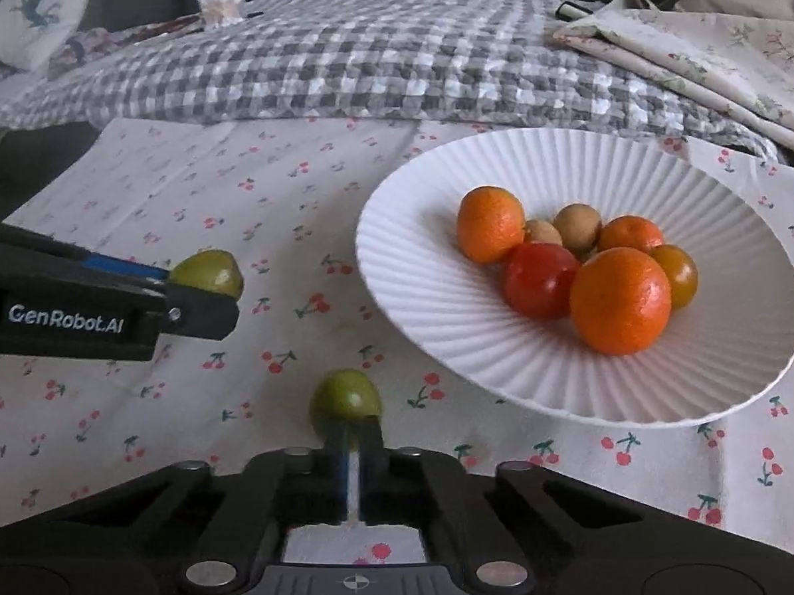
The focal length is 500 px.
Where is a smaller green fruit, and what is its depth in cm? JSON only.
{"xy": [214, 268], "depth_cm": 19.6}
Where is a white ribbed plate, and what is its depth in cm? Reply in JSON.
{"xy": [731, 343], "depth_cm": 16.2}
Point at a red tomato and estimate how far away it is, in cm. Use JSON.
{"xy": [539, 271], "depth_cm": 19.9}
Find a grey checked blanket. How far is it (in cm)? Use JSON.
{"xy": [402, 52], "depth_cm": 40.1}
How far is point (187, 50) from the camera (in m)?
0.500
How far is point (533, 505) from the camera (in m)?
0.072
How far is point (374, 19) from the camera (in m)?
0.463
